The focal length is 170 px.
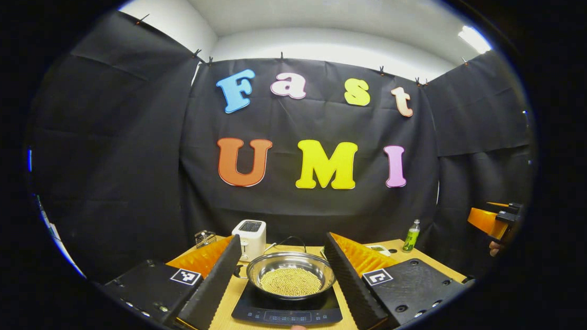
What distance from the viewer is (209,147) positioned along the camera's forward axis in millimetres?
930

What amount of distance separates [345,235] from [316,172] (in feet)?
1.59

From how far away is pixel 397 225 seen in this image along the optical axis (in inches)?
37.50

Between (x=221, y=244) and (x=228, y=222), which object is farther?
(x=228, y=222)

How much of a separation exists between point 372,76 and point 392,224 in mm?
1258

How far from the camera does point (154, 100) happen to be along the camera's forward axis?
0.64m

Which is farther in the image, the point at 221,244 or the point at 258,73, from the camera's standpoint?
the point at 258,73

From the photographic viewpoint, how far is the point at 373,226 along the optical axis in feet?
3.10

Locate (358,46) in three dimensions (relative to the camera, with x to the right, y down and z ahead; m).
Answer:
(0.645, -1.306, 1.153)

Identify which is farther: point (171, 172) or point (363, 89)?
point (363, 89)

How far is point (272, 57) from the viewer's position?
109.7 cm

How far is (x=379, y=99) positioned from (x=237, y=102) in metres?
1.00

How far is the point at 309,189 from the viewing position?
95.2 centimetres

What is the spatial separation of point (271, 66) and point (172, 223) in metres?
1.36

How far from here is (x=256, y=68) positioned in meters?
1.01

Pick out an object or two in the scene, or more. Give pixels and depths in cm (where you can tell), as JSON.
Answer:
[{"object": "toaster", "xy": [250, 238], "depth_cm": 57.9}, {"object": "bottle", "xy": [412, 236], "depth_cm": 62.4}, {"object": "induction cooktop", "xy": [287, 309]}, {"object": "pot", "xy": [290, 274], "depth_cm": 44.7}]

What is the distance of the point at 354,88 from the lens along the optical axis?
1.04 m

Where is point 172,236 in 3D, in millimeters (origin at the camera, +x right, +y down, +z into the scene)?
(-725, 496, 732)
